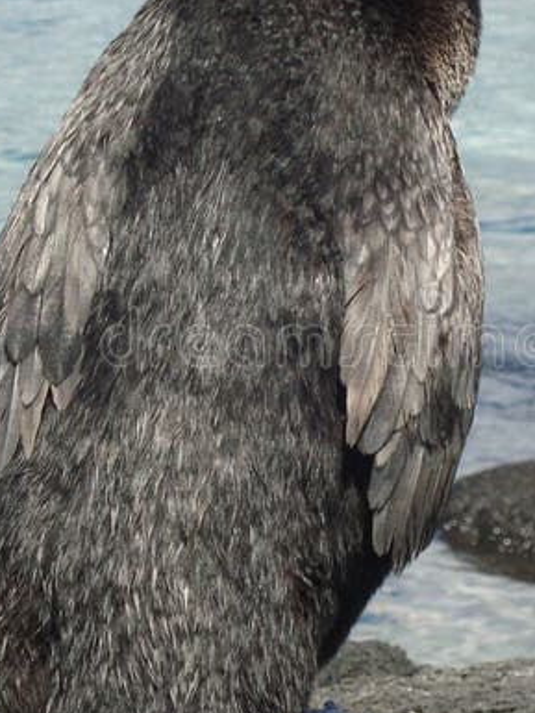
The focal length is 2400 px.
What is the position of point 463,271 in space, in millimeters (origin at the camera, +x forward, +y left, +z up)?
(3346, -274, 119)

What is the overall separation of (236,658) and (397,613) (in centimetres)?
362

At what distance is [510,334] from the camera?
8502 mm

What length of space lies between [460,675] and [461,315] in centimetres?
157

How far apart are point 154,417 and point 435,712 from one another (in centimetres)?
127

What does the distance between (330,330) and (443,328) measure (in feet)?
0.64

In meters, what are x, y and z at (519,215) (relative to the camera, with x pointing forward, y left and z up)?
(9.43, -0.99, 0.55)

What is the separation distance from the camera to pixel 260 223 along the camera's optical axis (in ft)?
10.4

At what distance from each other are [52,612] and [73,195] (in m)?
0.58

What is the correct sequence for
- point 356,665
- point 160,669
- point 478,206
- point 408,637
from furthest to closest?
1. point 478,206
2. point 408,637
3. point 356,665
4. point 160,669

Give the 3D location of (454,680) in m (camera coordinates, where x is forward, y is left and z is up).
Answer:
(4.57, -0.36, -0.62)

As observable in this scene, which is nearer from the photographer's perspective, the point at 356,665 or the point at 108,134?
the point at 108,134

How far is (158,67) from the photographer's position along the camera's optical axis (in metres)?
3.33

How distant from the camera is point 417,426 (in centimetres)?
326

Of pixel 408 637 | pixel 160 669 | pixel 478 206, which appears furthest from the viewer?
pixel 478 206

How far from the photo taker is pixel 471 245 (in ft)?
11.1

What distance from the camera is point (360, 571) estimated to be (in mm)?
3273

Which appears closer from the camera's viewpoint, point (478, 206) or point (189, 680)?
point (189, 680)

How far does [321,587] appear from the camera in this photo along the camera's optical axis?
3.16 meters

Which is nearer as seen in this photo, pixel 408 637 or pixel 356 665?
pixel 356 665

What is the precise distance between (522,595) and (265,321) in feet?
12.4

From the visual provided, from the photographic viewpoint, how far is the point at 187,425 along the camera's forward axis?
10.00 feet

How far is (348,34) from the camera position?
11.0ft
